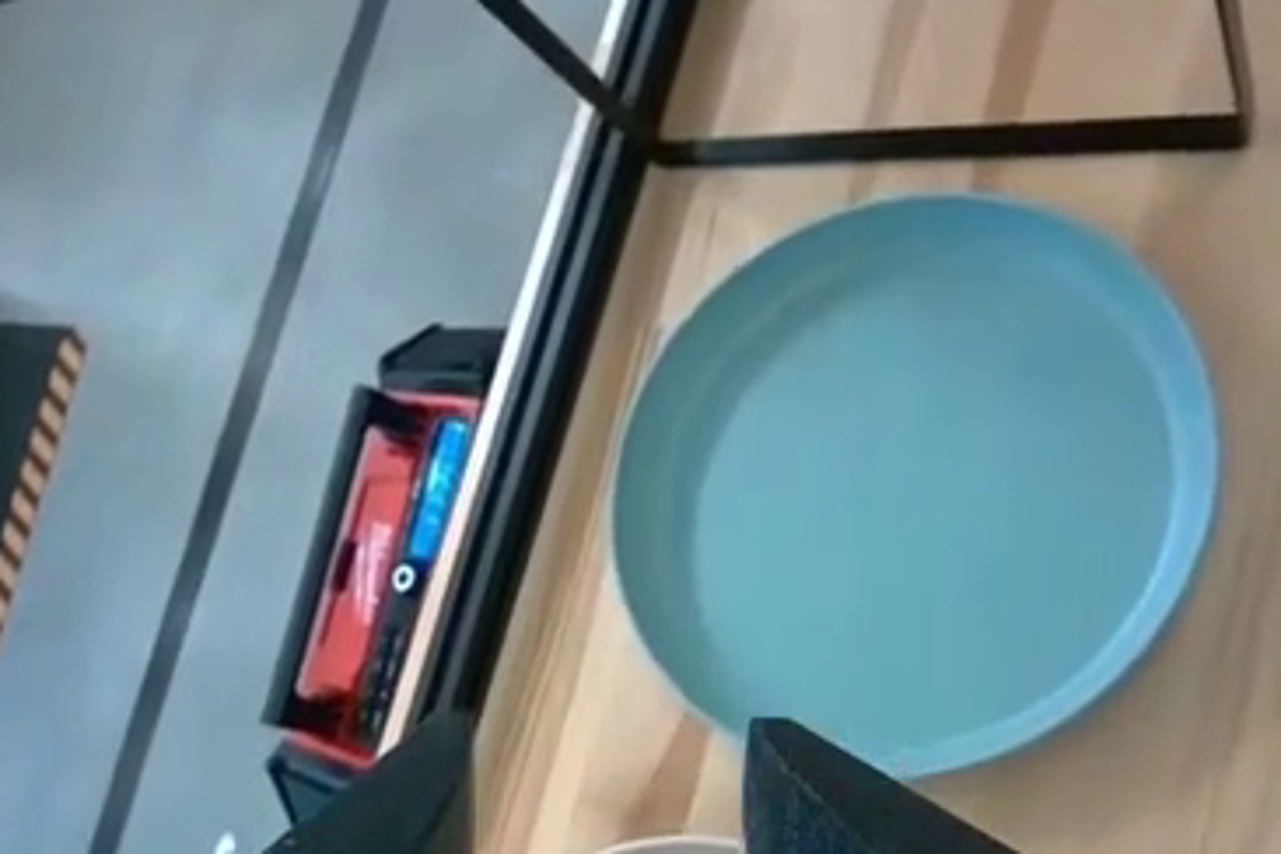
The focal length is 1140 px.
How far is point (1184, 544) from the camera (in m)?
0.303
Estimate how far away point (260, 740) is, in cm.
176.9
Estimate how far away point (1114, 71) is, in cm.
35.4
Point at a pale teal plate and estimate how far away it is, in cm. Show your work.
Pixel: (915, 463)
Endpoints: (637, 400), (1197, 555)
Span in pixels = √((1197 - 637)² + (555 - 400)²) = 581 px
Physical span ≈ 18.3 cm
Distance from the camera = focal length × physical span / span in pixels = 1140 × 18.3 / 581 = 35.9 cm
